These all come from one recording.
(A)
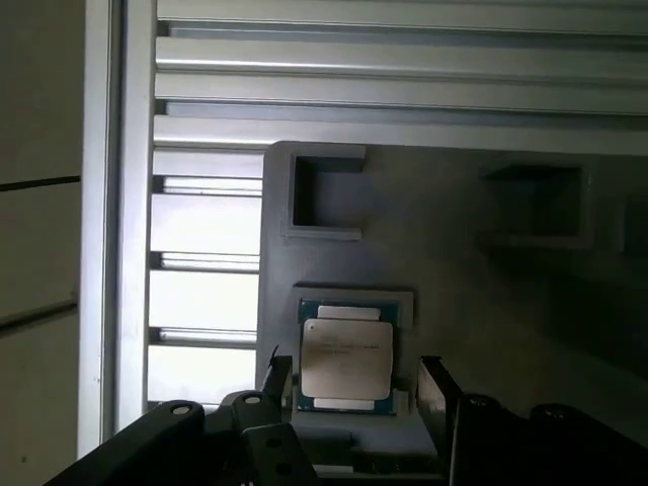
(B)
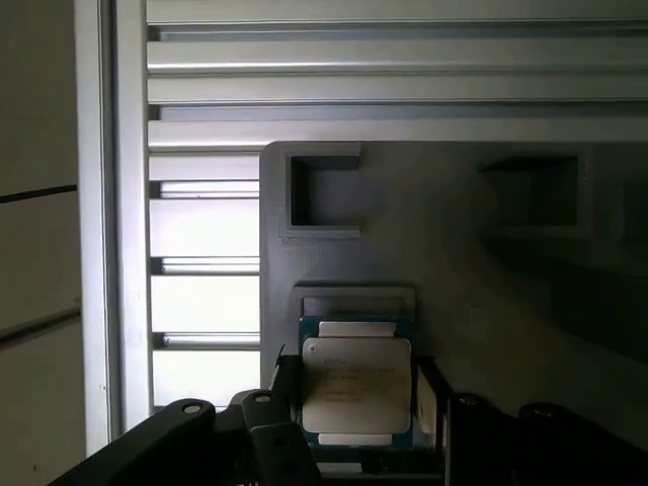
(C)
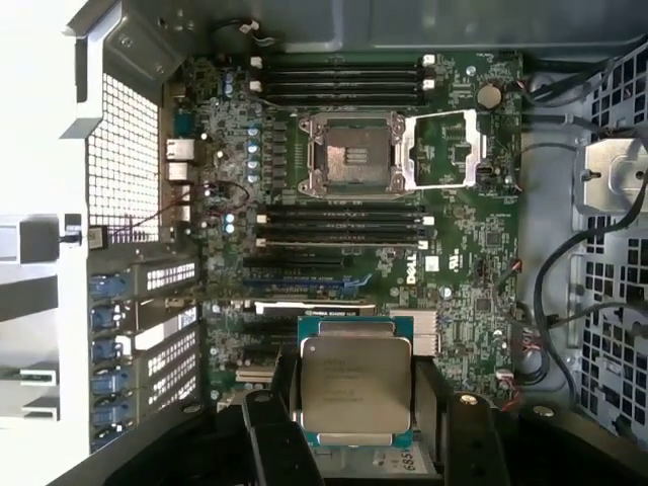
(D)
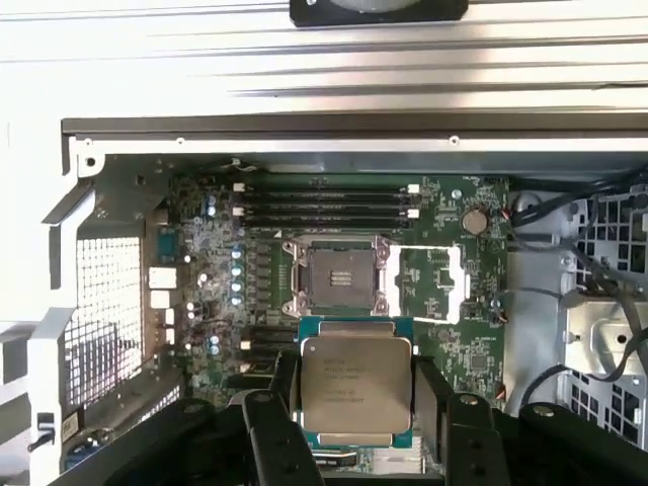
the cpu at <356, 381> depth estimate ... 15.6 centimetres.
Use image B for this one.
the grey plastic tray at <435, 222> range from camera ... 19.8 centimetres.
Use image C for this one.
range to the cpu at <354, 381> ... 15.6 centimetres.
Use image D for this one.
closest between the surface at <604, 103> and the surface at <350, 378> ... The surface at <350, 378>.
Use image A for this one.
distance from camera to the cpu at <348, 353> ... 18.6 centimetres.
